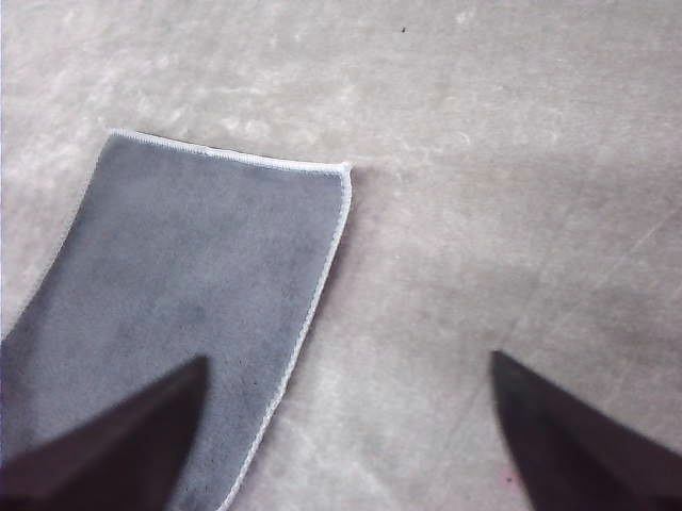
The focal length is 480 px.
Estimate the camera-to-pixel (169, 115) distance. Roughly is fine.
15 inches.
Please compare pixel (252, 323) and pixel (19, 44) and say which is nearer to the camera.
Pixel (252, 323).
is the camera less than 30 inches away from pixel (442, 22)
Yes.
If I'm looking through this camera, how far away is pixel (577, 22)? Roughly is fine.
11 inches.
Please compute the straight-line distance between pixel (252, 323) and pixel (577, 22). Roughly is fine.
10 inches.
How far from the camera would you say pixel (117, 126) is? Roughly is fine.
16 inches.
